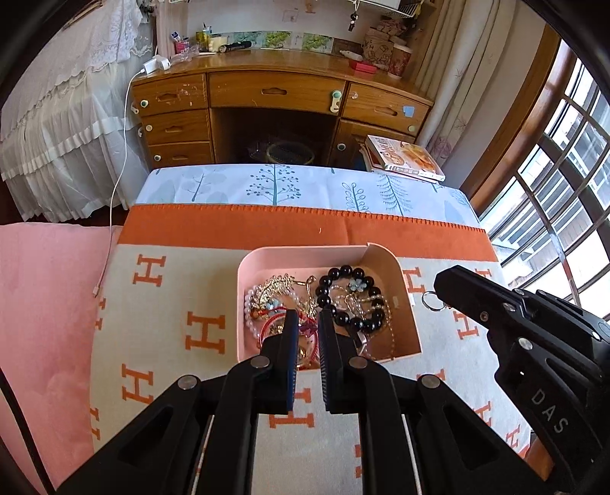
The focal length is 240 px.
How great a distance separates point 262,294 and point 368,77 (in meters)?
0.840

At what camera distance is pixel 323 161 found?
1016 mm

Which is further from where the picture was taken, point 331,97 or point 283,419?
point 331,97

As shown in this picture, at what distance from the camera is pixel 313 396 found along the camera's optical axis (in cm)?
21.3

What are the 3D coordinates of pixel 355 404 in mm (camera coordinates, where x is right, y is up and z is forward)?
(18, -50, 68)

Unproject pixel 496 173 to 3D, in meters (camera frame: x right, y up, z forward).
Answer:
(0.678, 0.299, 0.578)

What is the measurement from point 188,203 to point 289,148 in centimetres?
93.6

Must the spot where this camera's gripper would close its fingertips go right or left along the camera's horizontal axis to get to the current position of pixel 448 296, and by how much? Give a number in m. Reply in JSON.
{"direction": "right", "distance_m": 0.078}

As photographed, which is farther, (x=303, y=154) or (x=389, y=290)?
(x=303, y=154)

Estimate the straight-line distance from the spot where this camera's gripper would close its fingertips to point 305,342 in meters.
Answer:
0.107

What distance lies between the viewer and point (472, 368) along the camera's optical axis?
0.781 feet

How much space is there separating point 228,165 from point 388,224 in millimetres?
287

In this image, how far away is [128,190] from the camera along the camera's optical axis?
34.55 inches

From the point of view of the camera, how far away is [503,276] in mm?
329

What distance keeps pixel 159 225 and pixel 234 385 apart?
30.6 centimetres

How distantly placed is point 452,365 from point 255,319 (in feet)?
0.846

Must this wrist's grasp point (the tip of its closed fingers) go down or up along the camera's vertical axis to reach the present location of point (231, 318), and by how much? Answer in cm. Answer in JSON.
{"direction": "down", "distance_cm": 3.1}

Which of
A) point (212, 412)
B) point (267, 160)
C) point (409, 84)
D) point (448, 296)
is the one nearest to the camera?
point (212, 412)

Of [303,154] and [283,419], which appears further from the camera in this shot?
[303,154]

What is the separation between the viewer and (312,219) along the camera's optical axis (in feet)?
1.074

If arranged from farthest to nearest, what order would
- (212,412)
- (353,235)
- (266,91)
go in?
1. (266,91)
2. (353,235)
3. (212,412)

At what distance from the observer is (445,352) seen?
0.249 meters

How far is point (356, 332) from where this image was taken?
226 mm

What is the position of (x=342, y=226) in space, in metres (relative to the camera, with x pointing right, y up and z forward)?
(0.056, 0.045, 0.330)

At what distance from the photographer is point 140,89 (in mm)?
557

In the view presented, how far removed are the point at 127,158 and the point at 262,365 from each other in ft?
3.878

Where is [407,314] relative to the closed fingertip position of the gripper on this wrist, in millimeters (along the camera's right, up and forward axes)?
(111, -25, 97)
